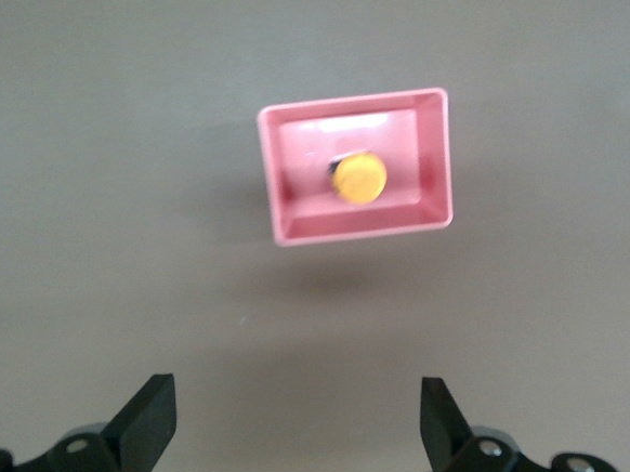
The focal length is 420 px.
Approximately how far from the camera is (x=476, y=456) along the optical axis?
0.328 feet

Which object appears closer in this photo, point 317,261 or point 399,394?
point 317,261

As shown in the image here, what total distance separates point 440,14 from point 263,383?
0.400 meters

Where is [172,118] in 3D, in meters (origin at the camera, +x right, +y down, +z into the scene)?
(-0.130, -0.108, 0.387)

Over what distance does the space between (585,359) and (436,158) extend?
0.964ft

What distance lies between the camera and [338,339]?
436mm

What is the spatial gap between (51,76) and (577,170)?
500 millimetres

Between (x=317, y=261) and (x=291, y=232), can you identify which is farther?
(x=317, y=261)

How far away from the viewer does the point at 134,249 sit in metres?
0.414

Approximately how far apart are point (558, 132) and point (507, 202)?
0.266 ft

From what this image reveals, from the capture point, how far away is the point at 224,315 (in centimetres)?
42.9

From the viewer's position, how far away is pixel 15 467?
0.109 m

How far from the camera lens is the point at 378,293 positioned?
0.426 m

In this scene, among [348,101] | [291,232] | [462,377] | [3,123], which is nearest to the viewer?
[348,101]

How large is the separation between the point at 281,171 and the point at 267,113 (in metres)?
0.071

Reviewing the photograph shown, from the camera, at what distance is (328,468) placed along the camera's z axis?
471 millimetres

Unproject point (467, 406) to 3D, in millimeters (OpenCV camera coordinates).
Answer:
(168, 188, 455)

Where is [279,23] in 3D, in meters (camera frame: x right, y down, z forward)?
(-0.031, -0.189, 0.371)

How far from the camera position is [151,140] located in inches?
15.40

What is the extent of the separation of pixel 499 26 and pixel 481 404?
0.386 metres

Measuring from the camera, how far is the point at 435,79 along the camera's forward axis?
0.381 metres

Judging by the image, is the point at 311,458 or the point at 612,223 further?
the point at 311,458

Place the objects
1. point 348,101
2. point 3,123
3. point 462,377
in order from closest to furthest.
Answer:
1. point 348,101
2. point 3,123
3. point 462,377
